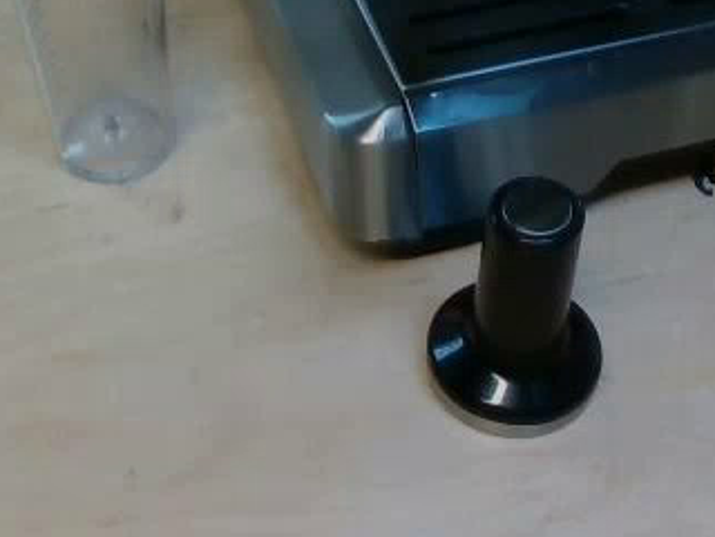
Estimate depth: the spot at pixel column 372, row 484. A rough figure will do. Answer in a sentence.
The spot at pixel column 372, row 484 sits 37 cm from the camera.
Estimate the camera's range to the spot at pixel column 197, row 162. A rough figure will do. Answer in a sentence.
The spot at pixel column 197, row 162 has a depth from the camera of 45 cm.
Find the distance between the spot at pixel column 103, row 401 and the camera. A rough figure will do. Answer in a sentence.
The range from the camera to the spot at pixel column 103, row 401 is 39 cm.
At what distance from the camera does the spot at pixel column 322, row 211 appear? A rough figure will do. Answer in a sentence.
The camera is separated from the spot at pixel column 322, row 211 by 44 cm.
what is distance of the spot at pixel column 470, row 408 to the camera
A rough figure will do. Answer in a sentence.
The distance between the lens and the spot at pixel column 470, row 408 is 38 cm.
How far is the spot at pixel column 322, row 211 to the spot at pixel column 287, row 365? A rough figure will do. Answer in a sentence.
The distance of the spot at pixel column 322, row 211 from the spot at pixel column 287, row 365 is about 6 cm.
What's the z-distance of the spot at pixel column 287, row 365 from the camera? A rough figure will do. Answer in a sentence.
The scene depth at the spot at pixel column 287, row 365 is 40 cm.
